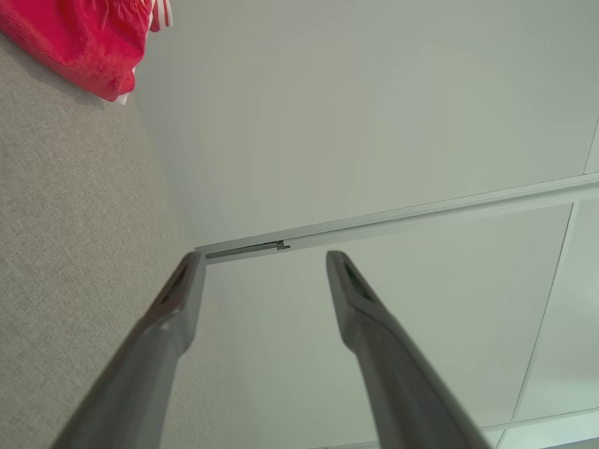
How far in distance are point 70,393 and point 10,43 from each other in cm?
21.1

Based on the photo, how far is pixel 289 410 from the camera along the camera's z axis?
3.665 ft

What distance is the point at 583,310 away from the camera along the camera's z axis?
0.942 meters

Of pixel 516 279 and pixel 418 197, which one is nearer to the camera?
pixel 418 197

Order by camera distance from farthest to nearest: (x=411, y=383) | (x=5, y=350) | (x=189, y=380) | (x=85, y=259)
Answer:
(x=189, y=380), (x=85, y=259), (x=5, y=350), (x=411, y=383)

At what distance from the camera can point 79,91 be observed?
0.222m

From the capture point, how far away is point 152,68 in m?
0.544

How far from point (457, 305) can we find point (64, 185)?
0.979 meters

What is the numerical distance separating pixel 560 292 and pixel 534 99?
0.562 metres

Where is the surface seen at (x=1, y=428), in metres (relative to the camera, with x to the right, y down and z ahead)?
(-0.134, 0.093, 0.123)

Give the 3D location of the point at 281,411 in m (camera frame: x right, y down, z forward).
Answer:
(-0.068, 0.668, 1.117)

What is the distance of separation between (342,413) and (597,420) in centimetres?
100.3

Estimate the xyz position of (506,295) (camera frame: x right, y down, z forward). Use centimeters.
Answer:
(57.5, 19.8, 91.7)

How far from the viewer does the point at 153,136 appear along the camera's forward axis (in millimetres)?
607

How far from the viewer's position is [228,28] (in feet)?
1.743

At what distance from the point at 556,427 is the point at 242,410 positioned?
4.455 ft

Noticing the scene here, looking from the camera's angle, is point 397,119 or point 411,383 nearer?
point 411,383

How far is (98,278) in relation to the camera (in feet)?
0.669

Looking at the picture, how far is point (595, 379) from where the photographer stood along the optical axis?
3.636 feet

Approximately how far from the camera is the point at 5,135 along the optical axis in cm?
14.8

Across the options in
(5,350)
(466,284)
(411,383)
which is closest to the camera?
(411,383)

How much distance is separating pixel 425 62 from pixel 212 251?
2.029ft
